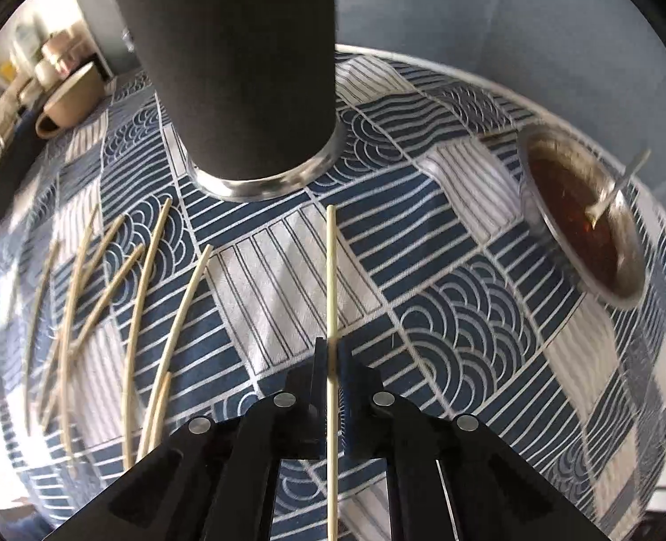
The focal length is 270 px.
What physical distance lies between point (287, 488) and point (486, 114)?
1.031 feet

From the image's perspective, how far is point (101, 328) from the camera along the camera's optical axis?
0.127 meters

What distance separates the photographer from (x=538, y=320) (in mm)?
129

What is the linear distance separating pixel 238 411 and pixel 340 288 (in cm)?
8.1

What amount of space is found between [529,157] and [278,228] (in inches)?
6.72

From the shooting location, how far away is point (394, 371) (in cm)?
12.2

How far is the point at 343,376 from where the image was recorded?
3.75 inches

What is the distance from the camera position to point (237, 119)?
4.30 inches

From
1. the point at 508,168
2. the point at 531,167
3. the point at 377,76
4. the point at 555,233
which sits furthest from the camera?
the point at 377,76

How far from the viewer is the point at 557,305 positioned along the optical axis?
132 mm

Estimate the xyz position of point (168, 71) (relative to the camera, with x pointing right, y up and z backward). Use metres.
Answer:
(-0.070, 0.087, -0.078)

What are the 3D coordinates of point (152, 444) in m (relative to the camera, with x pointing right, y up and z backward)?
(-0.099, -0.094, -0.102)

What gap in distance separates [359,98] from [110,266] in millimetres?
230

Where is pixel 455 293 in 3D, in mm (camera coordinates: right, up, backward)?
(65, -12, -136)

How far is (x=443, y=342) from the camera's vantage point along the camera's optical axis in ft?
0.417

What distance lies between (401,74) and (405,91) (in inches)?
1.31

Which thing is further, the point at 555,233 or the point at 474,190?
the point at 474,190

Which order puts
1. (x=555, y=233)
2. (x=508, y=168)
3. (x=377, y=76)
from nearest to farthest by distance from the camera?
(x=555, y=233), (x=508, y=168), (x=377, y=76)

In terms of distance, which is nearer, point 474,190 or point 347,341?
point 347,341

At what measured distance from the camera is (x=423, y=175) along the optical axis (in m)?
0.164

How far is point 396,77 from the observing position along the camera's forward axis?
0.208m

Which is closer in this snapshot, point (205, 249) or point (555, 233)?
point (555, 233)

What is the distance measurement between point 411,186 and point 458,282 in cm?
6.6
